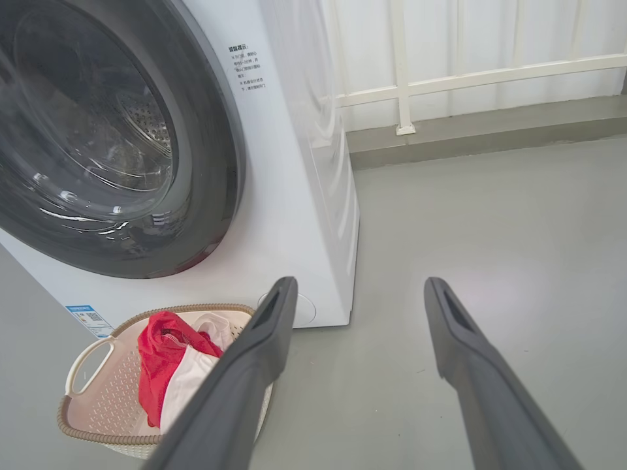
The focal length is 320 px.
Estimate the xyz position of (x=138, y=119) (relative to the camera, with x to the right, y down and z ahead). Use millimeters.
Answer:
(-247, -163, 495)

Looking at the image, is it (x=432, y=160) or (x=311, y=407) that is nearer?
(x=311, y=407)

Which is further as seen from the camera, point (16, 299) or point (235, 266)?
point (16, 299)

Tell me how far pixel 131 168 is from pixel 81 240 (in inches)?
6.08

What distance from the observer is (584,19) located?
1.06 metres

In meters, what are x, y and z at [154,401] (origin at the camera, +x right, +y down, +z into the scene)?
(-0.256, 0.268, 0.525)

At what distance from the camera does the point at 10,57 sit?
1.526 feet

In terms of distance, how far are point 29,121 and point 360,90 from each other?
3.520 feet

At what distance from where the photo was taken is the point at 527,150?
1119 mm

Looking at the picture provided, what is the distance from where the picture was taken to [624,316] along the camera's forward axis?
503mm

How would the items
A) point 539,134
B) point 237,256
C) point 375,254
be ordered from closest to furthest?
point 237,256 → point 375,254 → point 539,134

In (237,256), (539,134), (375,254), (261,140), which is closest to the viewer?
(261,140)

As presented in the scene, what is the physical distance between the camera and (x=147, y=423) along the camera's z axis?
573 mm

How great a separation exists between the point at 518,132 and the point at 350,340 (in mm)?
1019

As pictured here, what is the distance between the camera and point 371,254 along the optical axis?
83.7 cm

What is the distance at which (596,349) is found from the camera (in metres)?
0.47

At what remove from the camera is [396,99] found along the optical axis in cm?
129.6

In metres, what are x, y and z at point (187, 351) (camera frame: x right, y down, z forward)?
(-0.199, 0.185, 0.521)

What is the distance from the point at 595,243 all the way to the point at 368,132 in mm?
946

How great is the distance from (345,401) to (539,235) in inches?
24.28

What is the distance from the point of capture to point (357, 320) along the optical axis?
0.67 metres

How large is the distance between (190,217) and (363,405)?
404mm

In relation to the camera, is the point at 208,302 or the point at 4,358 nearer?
the point at 208,302
